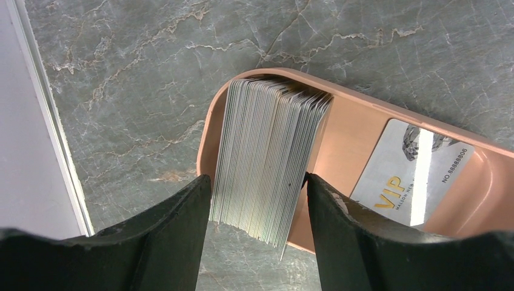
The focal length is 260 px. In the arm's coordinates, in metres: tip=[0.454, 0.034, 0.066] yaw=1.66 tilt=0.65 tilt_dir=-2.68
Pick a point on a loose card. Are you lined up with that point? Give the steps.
Loose card: pixel (412, 176)
Where the gripper would land if it went straight down: (257, 179)
Offset right in the picture ≈ 0.094 m
Offset up in the picture ≈ -0.008 m
Picture right, in the arm's axes = (cos(yaw), sin(yaw)) = (cos(1.66), sin(1.66)) = (-0.089, 0.996)
Picture up, in the arm's axes = (-sin(yaw), cos(yaw)) = (-0.996, -0.089)
Move = offset right · picture right + offset up · picture up = 0.094 · (-0.089, 0.996) + (-0.008) · (-0.996, -0.089) = (0.000, 0.094) m
Goal = tip + move = (0.454, 0.034) + (0.000, 0.094) = (0.454, 0.128) m
Length of the move = √(0.000² + 0.094²) = 0.094 m
Lined up (within 0.02 m)? 0.094 ≥ 0.02, so no
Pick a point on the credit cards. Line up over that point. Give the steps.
Credit cards: pixel (267, 151)
Where the gripper would land if it went straight down: (257, 179)
Offset right in the picture ≈ 0.008 m
Offset up in the picture ≈ 0.019 m
Picture right, in the arm's axes = (cos(yaw), sin(yaw)) = (cos(1.66), sin(1.66)) = (-0.089, 0.996)
Picture up, in the arm's axes = (-sin(yaw), cos(yaw)) = (-0.996, -0.089)
Move = offset right · picture right + offset up · picture up = 0.008 · (-0.089, 0.996) + 0.019 · (-0.996, -0.089) = (-0.020, 0.006) m
Goal = tip + move = (0.454, 0.034) + (-0.020, 0.006) = (0.434, 0.040) m
Length of the move = √((-0.020)² + 0.006²) = 0.021 m
Lined up to begin with (within 0.02 m)? 0.021 ≥ 0.02, so no
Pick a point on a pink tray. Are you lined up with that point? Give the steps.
Pink tray: pixel (345, 115)
Where the gripper would land if it went straight down: (257, 179)
Offset right in the picture ≈ 0.048 m
Offset up in the picture ≈ 0.030 m
Picture right, in the arm's axes = (cos(yaw), sin(yaw)) = (cos(1.66), sin(1.66)) = (-0.089, 0.996)
Picture up, in the arm's axes = (-sin(yaw), cos(yaw)) = (-0.996, -0.089)
Move = offset right · picture right + offset up · picture up = 0.048 · (-0.089, 0.996) + 0.030 · (-0.996, -0.089) = (-0.034, 0.045) m
Goal = tip + move = (0.454, 0.034) + (-0.034, 0.045) = (0.420, 0.079) m
Length of the move = √((-0.034)² + 0.045²) = 0.056 m
Lined up (within 0.02 m)? 0.056 ≥ 0.02, so no
